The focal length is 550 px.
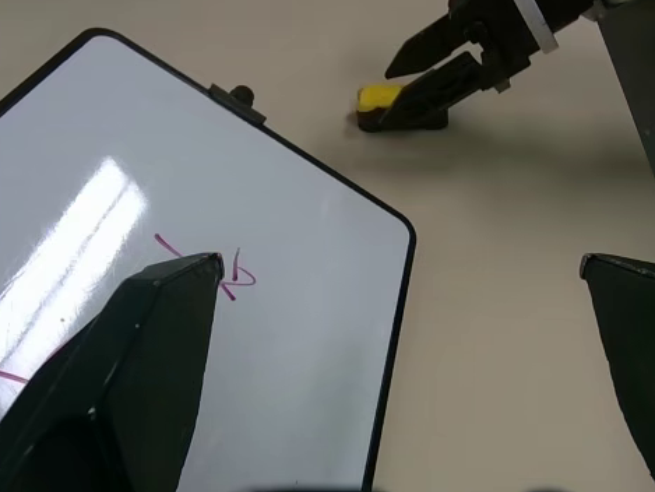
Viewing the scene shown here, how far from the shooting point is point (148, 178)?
230 millimetres

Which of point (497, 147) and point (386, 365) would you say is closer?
point (386, 365)

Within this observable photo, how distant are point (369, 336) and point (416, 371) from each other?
4.7 centimetres

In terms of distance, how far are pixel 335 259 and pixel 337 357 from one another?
1.91 inches

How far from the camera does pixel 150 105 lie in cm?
25.0

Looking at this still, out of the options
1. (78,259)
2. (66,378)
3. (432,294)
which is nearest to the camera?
(66,378)

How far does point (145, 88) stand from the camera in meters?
0.253

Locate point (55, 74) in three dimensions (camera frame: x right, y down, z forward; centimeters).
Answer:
(-11.3, -7.2, 23.2)

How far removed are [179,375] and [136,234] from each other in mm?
144

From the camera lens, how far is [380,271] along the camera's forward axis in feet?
0.879

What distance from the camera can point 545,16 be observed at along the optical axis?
30.3cm

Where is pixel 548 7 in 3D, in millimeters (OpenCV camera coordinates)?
(126, -136, 301)

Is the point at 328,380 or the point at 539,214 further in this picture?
the point at 539,214

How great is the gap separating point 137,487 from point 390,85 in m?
0.384

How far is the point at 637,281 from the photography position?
0.271ft

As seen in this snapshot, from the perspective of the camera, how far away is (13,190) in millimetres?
199

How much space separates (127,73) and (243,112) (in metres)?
0.057

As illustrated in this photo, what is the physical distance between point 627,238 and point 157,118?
27.2cm

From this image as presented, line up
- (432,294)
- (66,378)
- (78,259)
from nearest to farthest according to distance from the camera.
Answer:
(66,378) < (78,259) < (432,294)

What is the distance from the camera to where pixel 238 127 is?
0.891 feet

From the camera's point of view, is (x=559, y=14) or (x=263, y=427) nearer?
(x=263, y=427)

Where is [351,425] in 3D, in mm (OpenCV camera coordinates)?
(10, 71, 219)

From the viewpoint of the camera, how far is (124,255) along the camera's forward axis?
207 millimetres
